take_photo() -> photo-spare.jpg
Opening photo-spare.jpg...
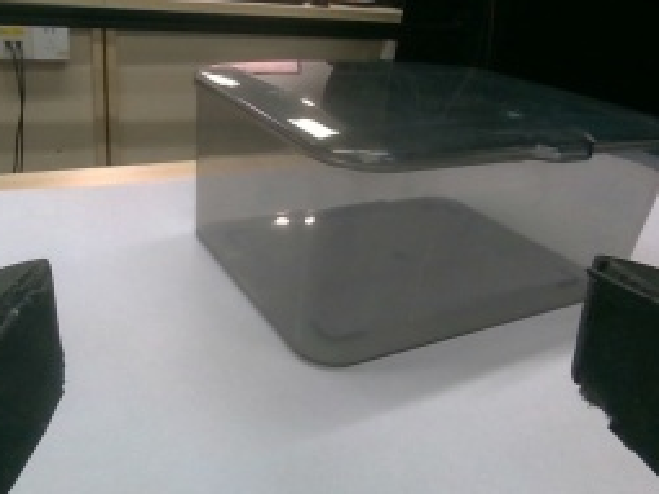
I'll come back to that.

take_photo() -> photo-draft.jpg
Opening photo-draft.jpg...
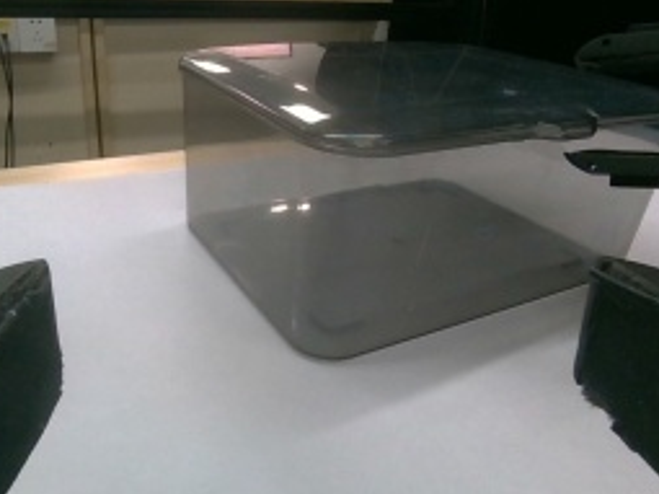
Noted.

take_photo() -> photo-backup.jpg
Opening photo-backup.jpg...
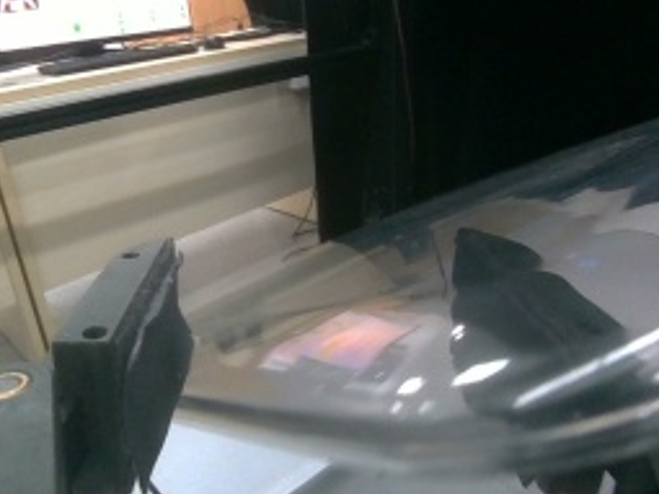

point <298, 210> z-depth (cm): 220
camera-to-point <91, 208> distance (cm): 137
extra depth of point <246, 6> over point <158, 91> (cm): 92
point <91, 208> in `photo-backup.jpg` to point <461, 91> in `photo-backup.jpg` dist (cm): 97
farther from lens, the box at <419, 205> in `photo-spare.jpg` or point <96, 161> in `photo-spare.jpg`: point <96, 161> in `photo-spare.jpg`
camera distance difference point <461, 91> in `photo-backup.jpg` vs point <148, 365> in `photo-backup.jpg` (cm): 136
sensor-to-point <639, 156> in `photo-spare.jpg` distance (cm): 30
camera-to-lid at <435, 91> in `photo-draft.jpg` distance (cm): 26
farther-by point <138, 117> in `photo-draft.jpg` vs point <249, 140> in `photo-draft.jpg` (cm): 125
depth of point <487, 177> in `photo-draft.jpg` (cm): 24
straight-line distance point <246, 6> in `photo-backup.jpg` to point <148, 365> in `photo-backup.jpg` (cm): 206
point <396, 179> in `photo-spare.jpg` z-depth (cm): 22
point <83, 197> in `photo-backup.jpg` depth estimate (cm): 134
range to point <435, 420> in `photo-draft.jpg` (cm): 23
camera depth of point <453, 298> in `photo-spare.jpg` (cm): 28
